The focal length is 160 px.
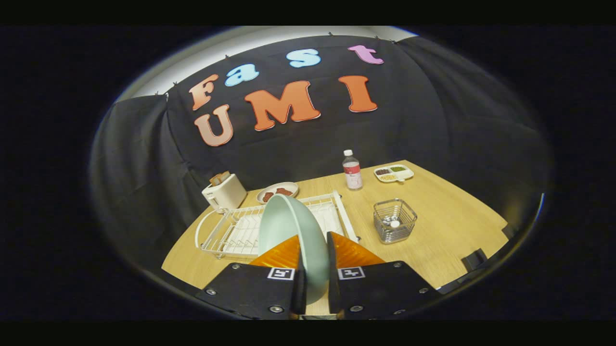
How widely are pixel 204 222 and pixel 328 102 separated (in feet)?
2.883

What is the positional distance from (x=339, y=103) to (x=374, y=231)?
0.655 metres

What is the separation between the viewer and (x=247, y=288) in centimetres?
5.3

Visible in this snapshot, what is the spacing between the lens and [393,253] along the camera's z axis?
278mm

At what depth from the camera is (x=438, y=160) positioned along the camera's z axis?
0.766 metres

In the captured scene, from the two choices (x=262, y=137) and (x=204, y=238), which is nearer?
(x=204, y=238)

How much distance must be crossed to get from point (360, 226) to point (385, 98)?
0.713 meters

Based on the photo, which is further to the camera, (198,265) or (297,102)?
(297,102)

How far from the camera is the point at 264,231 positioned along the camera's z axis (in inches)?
9.32

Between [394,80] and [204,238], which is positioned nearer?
[204,238]

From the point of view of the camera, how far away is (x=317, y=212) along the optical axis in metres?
0.499

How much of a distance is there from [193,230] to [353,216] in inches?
27.00

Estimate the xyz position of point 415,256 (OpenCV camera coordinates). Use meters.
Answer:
(0.227, 0.193, 0.245)

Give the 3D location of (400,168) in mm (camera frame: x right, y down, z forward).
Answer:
(401, -55, 624)

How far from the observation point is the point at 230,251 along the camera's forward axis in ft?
1.252

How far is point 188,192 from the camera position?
2.728 ft

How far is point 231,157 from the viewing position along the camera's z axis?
0.809 m
